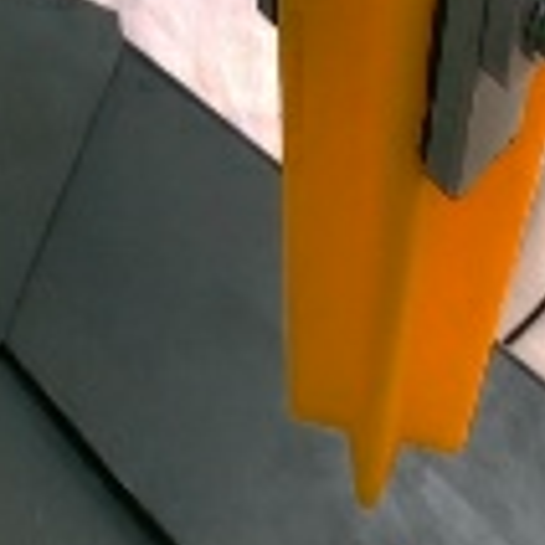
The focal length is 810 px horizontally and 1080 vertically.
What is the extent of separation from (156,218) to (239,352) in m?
0.11

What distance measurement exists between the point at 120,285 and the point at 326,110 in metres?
0.41

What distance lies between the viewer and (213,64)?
29.39 inches

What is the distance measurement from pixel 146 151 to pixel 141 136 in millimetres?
14

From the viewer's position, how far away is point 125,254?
554 mm

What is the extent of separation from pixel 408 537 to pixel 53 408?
22.4cm

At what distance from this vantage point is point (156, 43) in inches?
30.55

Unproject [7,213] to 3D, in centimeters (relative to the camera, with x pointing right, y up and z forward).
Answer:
(-17.3, 3.0, 54.1)

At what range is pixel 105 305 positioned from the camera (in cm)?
53.5

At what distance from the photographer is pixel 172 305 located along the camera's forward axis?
20.91 inches

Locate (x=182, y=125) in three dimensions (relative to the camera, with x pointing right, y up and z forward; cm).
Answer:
(-6.6, 8.3, 60.6)

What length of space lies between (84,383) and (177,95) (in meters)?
0.20

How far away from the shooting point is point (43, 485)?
1.493 feet

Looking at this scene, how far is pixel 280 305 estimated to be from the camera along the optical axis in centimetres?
52.5

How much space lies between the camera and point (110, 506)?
1.546ft

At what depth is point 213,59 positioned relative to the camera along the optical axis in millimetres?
748

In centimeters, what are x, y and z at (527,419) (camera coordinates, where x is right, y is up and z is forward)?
(15.2, -6.6, 47.5)

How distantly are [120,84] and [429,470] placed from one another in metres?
0.33
